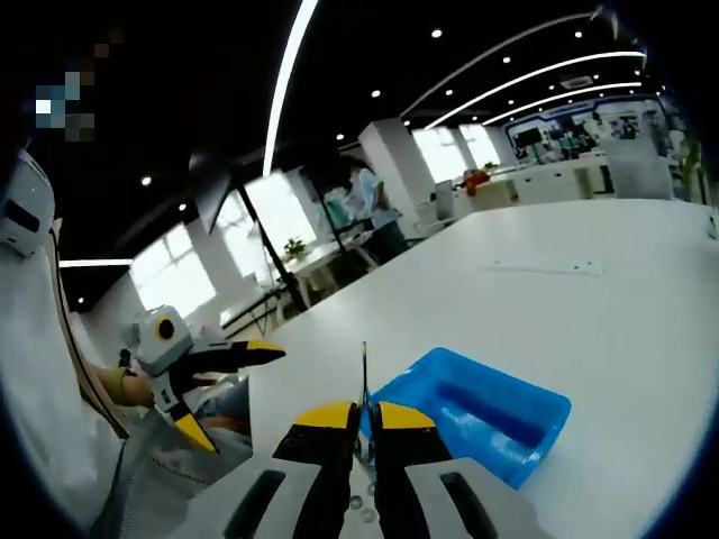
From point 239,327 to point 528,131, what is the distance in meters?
6.727

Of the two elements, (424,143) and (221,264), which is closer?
(221,264)

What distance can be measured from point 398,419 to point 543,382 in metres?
0.207

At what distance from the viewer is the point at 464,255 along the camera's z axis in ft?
2.005

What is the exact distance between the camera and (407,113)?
3.605m

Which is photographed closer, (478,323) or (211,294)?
(478,323)

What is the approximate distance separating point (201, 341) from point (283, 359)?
0.277m

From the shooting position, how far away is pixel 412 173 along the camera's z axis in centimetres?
357.8

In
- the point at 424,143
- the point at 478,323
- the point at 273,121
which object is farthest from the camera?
the point at 424,143

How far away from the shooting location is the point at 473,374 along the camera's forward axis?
0.202 metres

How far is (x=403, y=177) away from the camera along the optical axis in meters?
3.501

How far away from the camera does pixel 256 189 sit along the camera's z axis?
3.808 metres

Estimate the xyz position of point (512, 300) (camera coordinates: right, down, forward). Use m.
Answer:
(0.247, 0.021, 0.335)

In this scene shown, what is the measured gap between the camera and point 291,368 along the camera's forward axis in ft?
1.496

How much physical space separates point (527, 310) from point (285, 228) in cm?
428.1

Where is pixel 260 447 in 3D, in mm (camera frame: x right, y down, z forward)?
(-149, 233, 264)

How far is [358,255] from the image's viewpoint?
2.416 m
